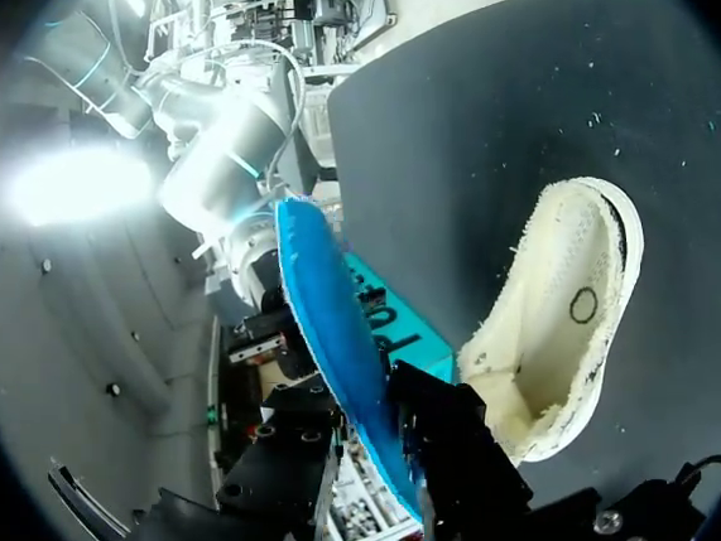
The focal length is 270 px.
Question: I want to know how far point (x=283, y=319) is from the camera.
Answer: 18.3 cm

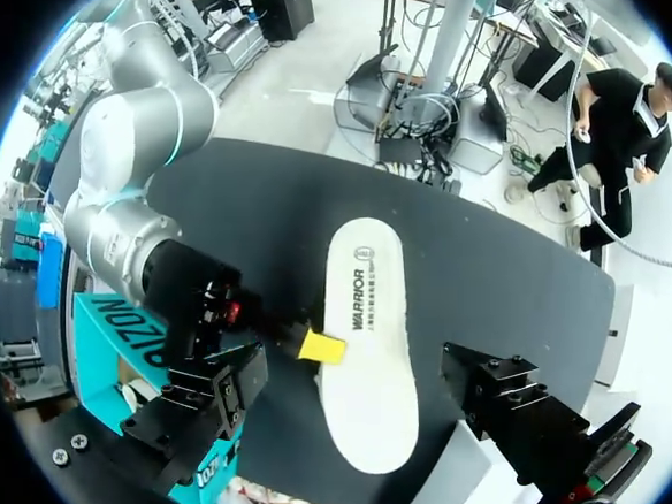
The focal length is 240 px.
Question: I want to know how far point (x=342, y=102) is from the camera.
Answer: 92.6 cm

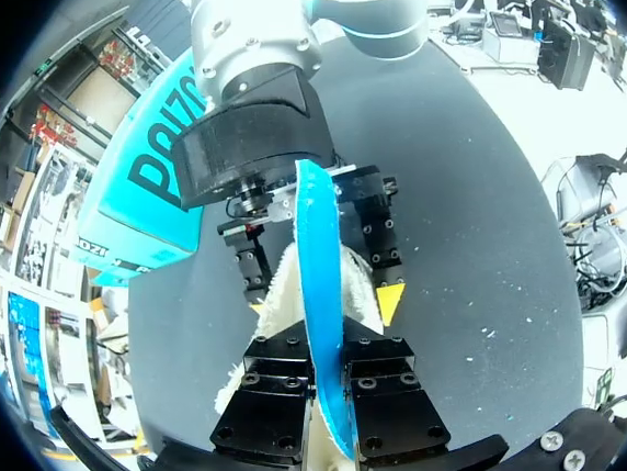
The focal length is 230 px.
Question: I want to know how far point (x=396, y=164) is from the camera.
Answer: 20.8 cm

